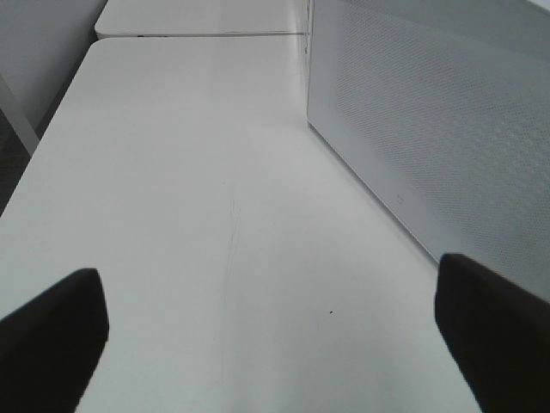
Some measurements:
distance camera to pixel x=303, y=179 ... 462 mm
pixel x=143, y=335/pixel x=152, y=186 closer to camera ... pixel x=143, y=335
pixel x=100, y=15 depth ... 733 mm
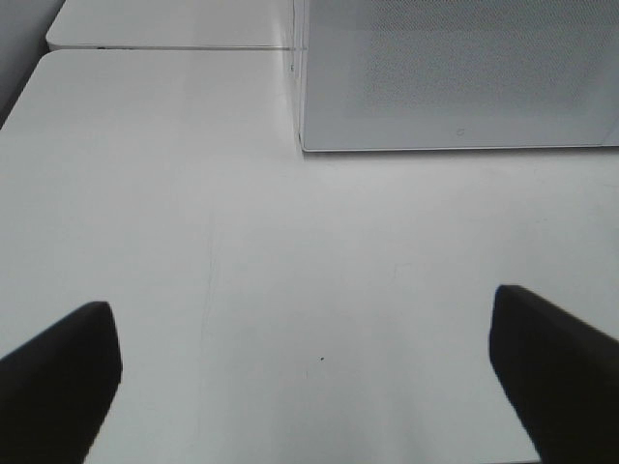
distance camera to pixel x=274, y=440 ... 339 mm
pixel x=123, y=97/pixel x=282, y=449 closer to camera ... pixel x=282, y=449
pixel x=223, y=130 depth ... 569 mm
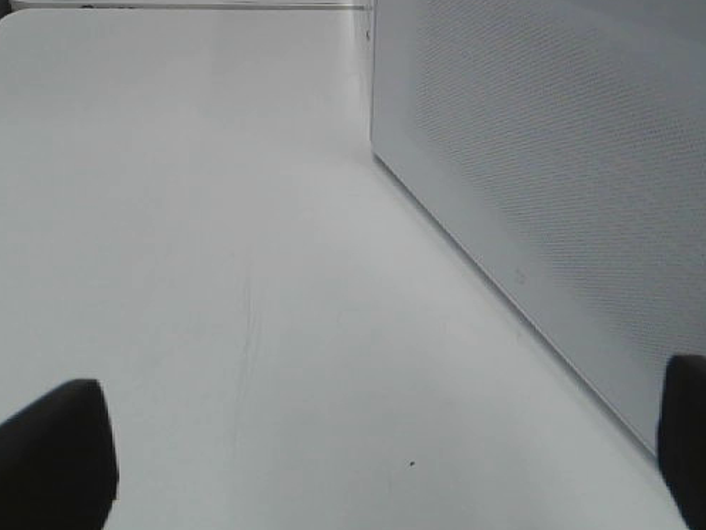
distance camera to pixel x=595, y=107 ... 320 mm
pixel x=415, y=510/pixel x=219, y=81 closer to camera ... pixel x=415, y=510
pixel x=517, y=81 depth ... 361 mm
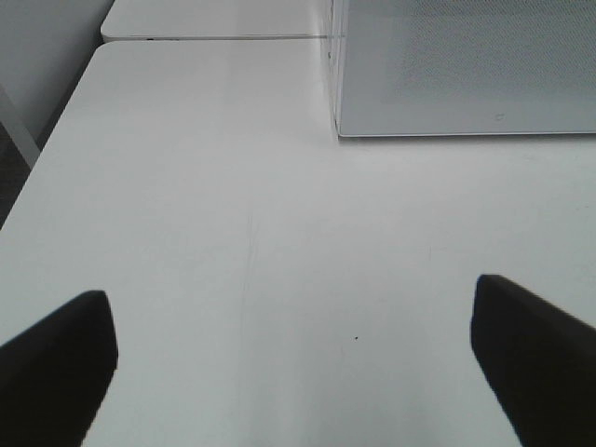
distance camera to pixel x=225, y=297 ... 405 mm
pixel x=453, y=289/pixel x=346, y=164 closer to camera ... pixel x=453, y=289
pixel x=277, y=143 depth ... 538 mm
